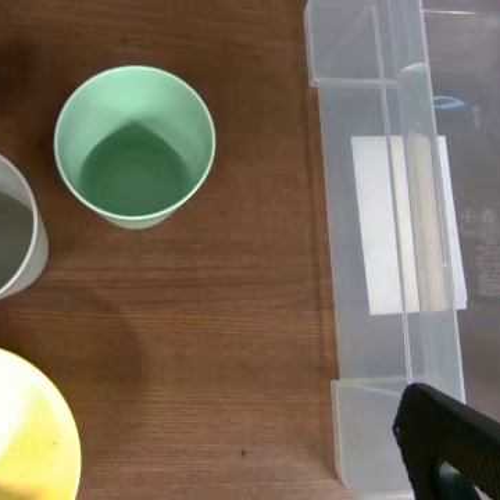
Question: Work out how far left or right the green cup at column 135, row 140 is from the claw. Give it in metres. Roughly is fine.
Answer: 0.03 m to the left

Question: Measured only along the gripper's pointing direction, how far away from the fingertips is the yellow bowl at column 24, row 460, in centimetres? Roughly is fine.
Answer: 11 cm

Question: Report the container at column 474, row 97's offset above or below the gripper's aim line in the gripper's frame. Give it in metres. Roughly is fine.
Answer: 0.03 m up

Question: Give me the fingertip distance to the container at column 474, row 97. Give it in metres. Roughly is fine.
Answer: 0.35 m

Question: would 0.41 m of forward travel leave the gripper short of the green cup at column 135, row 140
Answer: No

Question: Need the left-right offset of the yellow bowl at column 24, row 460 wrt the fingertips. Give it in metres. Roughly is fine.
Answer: 0.10 m to the left

